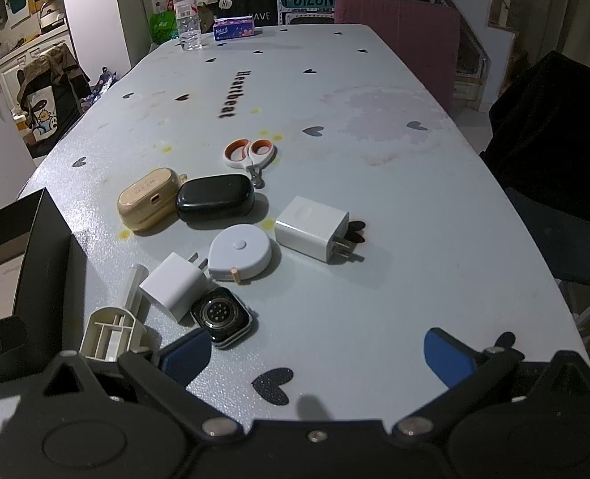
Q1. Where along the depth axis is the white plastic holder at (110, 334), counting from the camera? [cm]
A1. 23.1 cm

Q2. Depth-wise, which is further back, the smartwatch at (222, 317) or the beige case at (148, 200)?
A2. the beige case

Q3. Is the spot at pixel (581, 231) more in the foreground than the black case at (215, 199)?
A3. no

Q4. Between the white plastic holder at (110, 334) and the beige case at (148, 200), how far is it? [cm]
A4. 13.4 cm

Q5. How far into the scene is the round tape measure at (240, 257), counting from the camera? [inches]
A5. 10.7 in

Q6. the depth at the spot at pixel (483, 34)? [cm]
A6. 159.6 cm

